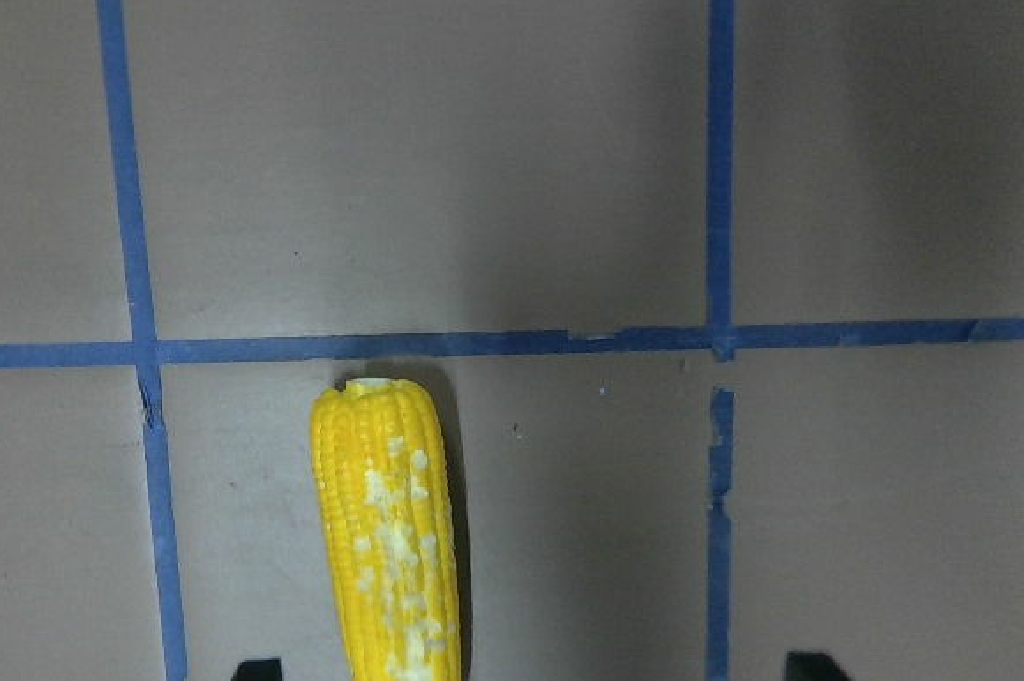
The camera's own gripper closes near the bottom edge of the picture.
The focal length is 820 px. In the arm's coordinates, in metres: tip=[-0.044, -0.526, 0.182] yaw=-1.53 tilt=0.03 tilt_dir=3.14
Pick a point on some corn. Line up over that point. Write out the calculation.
Corn: pixel (375, 433)
Spot straight below the gripper: (496, 455)
Offset right in the picture ≈ -0.046 m
Offset up in the picture ≈ 0.020 m
Picture right, in the arm's axes = (cos(yaw), sin(yaw)) = (cos(-1.53), sin(-1.53)) = (0.041, -0.999)
Picture up, in the arm's axes = (-sin(yaw), cos(yaw)) = (0.999, 0.041)
Move = offset right × picture right + offset up × picture up = -0.046 × (0.041, -0.999) + 0.020 × (0.999, 0.041) = (0.018, 0.047) m
Goal = tip + move = (-0.044, -0.526) + (0.018, 0.047) = (-0.026, -0.479) m
Length of the move = √(0.018² + 0.047²) = 0.050 m
Lined up to begin with (within 0.02 m)? 0.050 ≥ 0.02, so no
